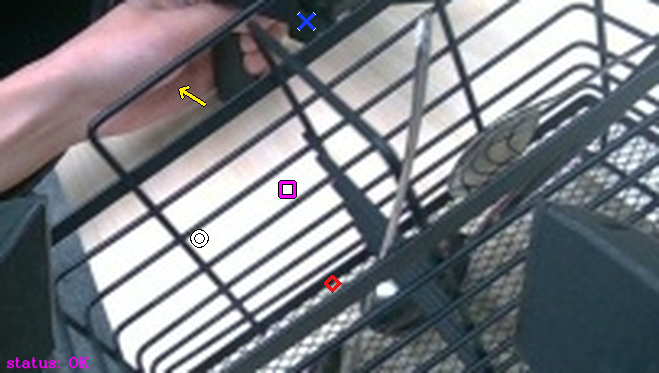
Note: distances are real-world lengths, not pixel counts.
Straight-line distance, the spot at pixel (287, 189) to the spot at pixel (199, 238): 5.1 cm.
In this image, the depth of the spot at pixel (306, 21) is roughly 31.0 cm.
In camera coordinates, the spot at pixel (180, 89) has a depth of 37.7 cm.
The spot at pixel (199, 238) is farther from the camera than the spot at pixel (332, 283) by 7.4 cm.
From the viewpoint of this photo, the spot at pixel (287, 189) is 35.7 cm away.
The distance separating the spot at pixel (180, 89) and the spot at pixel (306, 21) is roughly 9.9 cm.
